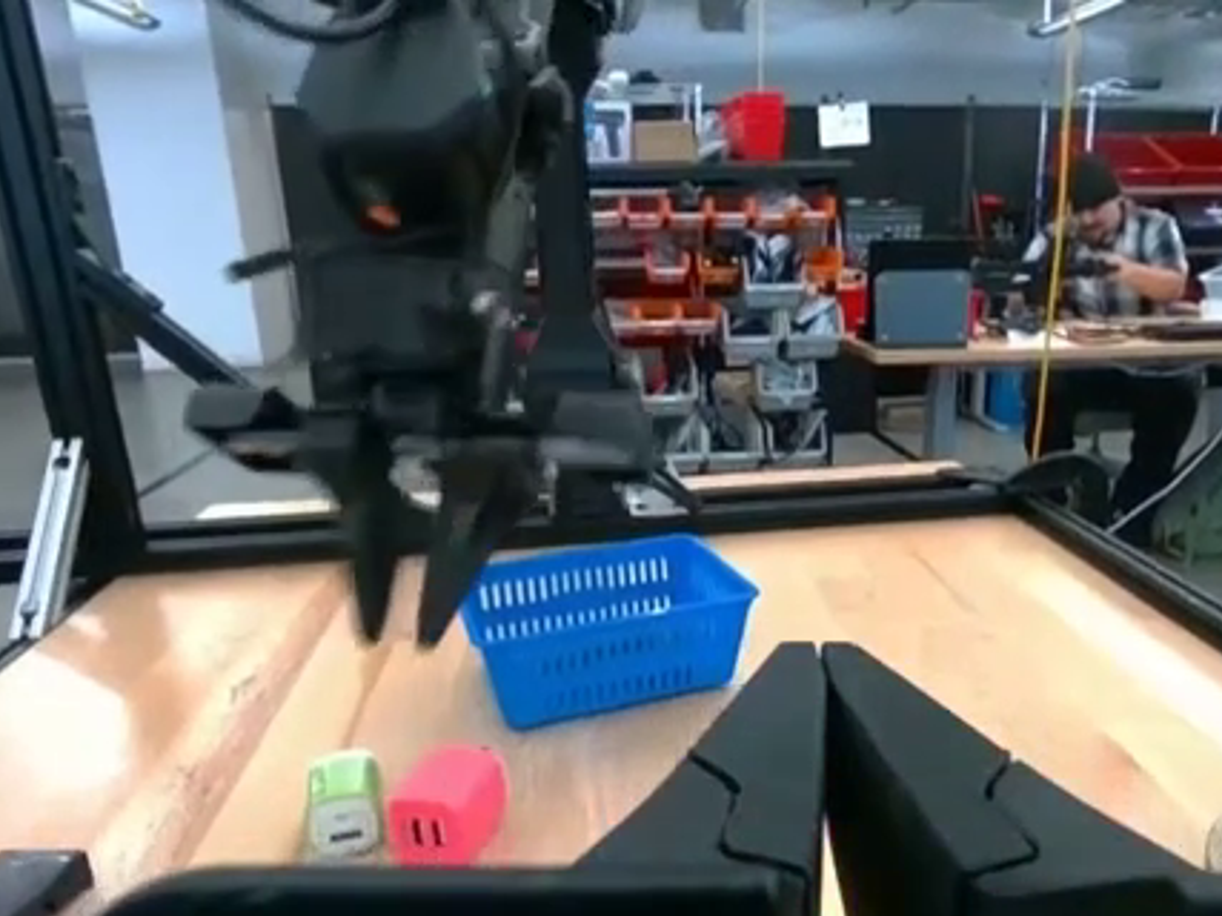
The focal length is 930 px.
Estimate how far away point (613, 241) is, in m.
2.21
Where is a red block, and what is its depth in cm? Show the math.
Position in the image: (445, 814)
Edges: (387, 807), (505, 807)
Size in pixels = 505 - 387 = 118 px
Actual size ~ 5.0 cm
Depth = focal length * actual size / size in pixels = 930 * 5.0 / 118 = 39.4 cm
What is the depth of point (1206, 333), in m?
2.48
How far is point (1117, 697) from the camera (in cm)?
49.5
